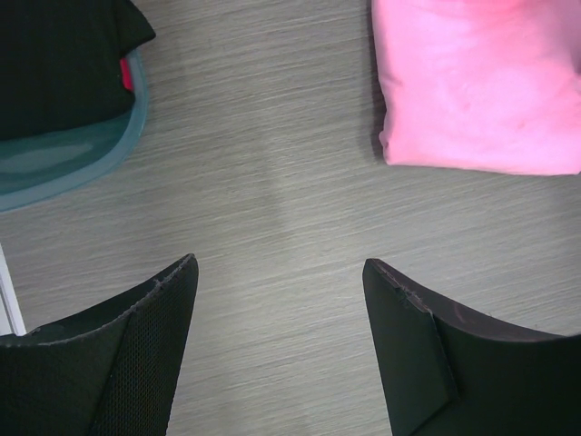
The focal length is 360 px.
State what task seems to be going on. The gripper seems to be handling or sorting pieces of cloth.
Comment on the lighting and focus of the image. Evenly lit and mostly clear, slightly soft
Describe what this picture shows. Two dark gripper fingers point over a greyish wood-grain surface, with a pink cloth at the upper right and a teal container holding black fabric at the upper left.
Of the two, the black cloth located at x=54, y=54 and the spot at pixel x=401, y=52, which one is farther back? The spot at pixel x=401, y=52.
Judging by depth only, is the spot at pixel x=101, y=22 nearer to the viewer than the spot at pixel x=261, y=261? Yes.
